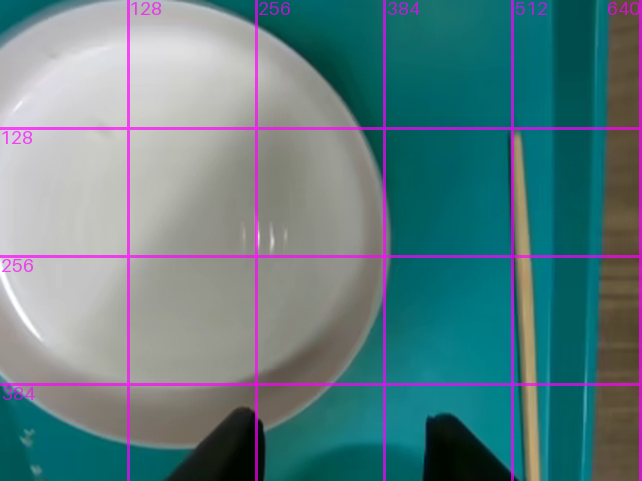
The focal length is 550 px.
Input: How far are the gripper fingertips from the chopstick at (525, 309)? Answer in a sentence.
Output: The chopstick at (525, 309) is 17.8 cm away.
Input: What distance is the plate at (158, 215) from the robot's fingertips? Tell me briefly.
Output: Looks like 17.3 cm.
